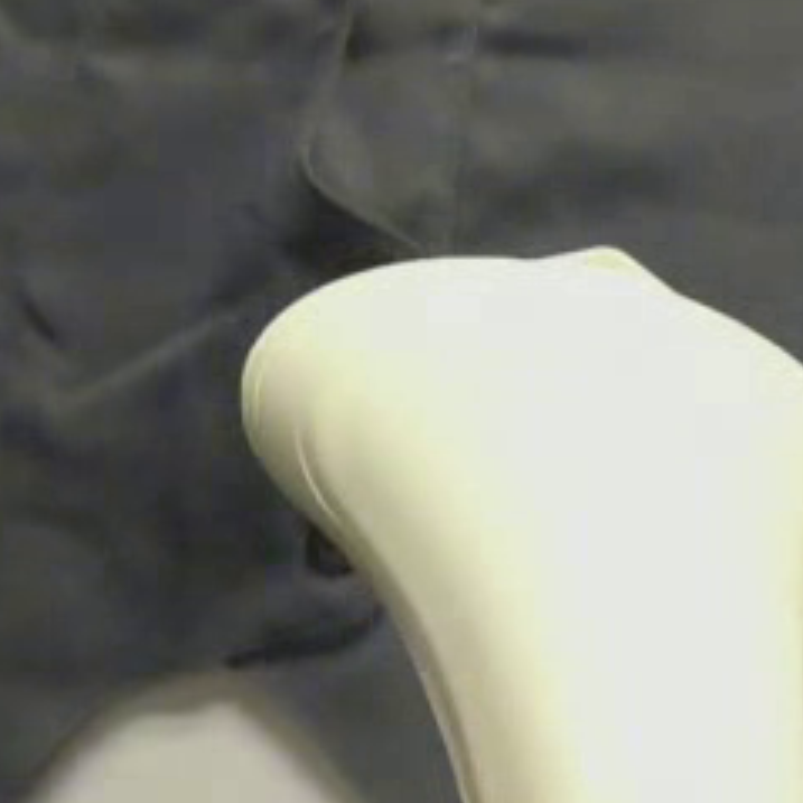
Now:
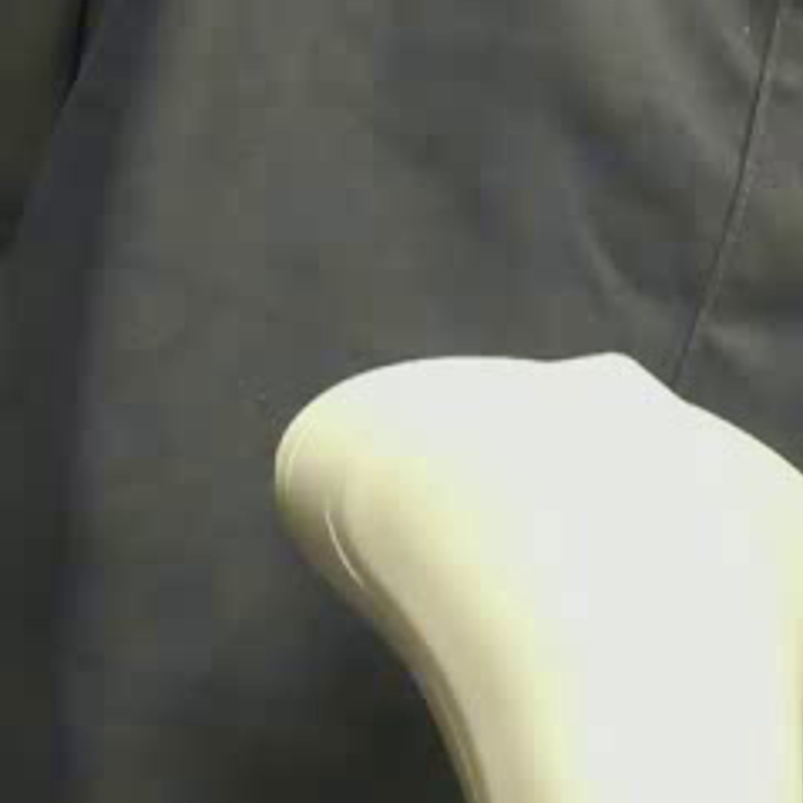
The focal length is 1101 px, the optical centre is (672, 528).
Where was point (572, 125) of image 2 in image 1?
out of view
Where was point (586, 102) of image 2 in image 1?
out of view
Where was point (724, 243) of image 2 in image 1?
out of view
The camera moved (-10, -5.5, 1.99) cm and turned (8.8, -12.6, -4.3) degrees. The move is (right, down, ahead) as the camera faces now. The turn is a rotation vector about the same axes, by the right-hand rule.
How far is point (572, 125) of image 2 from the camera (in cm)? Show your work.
In image 1: out of view, so can't triangulate
Depth by eye: about 26.2 cm
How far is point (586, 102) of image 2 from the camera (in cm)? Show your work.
In image 1: out of view, so can't triangulate
Depth by eye: about 26.2 cm
